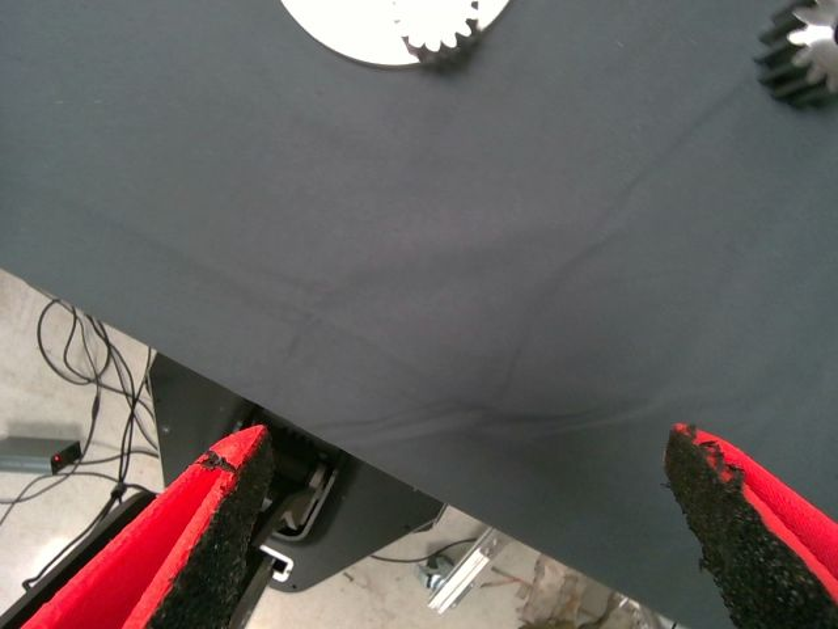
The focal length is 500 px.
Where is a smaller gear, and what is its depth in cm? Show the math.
Location: (435, 26)
Edge pixels: (398, 30), (478, 30)
Span in pixels = 478 - 398 = 80 px
True span ≈ 4.1 cm
Distance from the camera = focal length · true span / span in pixels = 500 · 4.1 / 80 = 25.6 cm
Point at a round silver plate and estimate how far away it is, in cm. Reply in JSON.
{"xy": [359, 29], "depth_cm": 25.7}
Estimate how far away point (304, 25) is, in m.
0.261
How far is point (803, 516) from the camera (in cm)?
7.1
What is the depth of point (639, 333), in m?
0.280
